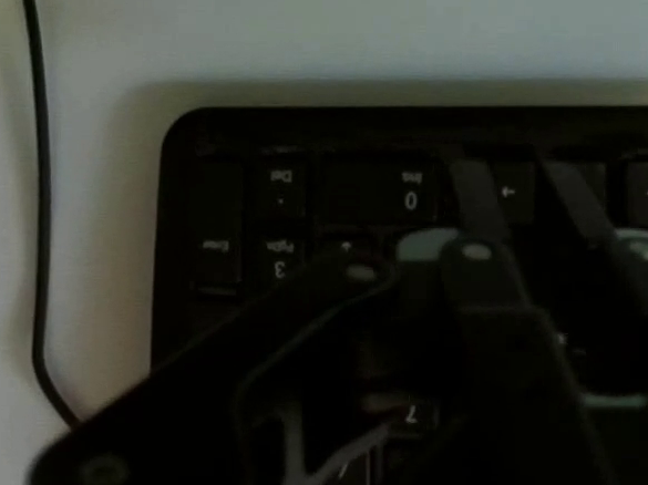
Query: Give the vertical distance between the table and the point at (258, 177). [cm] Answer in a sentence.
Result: Its height is 1.8 cm.
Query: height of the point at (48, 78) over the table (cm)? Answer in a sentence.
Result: Its height is 0.0 cm.
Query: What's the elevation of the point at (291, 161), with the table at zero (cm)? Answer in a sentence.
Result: It's 1.7 cm up.
